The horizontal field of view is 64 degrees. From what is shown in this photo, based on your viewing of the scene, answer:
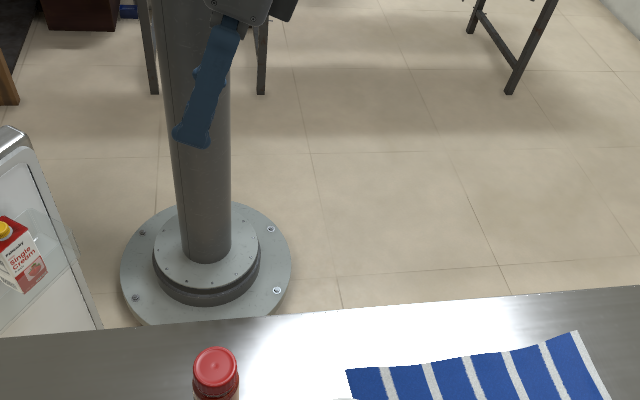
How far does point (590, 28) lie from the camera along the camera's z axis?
317.3 cm

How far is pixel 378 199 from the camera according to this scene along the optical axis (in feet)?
6.564

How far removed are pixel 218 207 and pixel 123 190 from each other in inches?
26.26

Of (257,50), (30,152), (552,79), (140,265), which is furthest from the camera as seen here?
(552,79)

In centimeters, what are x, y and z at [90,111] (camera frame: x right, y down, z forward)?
(-94.6, -36.5, 212.8)

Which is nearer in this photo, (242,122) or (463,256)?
(463,256)

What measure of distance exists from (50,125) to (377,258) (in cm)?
138.6

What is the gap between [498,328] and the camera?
2.075 feet

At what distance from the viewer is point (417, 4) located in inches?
122.07

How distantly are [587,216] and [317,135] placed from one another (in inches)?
45.23

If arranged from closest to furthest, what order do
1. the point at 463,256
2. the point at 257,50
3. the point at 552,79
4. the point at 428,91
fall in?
the point at 463,256, the point at 257,50, the point at 428,91, the point at 552,79

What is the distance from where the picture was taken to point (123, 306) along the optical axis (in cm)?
157.4

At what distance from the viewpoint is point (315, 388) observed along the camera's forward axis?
55.5 centimetres

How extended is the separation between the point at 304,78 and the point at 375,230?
0.937 m

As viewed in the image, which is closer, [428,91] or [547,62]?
[428,91]

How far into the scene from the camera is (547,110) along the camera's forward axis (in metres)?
2.538

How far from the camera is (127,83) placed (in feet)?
7.467

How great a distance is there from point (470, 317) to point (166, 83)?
78.0 centimetres

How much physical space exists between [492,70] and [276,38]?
45.05 inches

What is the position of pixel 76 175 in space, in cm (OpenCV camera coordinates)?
(-89.3, -9.0, 189.3)

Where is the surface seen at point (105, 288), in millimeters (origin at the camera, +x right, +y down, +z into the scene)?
(-668, 275, 1606)

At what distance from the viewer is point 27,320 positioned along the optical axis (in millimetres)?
1022

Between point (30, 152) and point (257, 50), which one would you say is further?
point (257, 50)
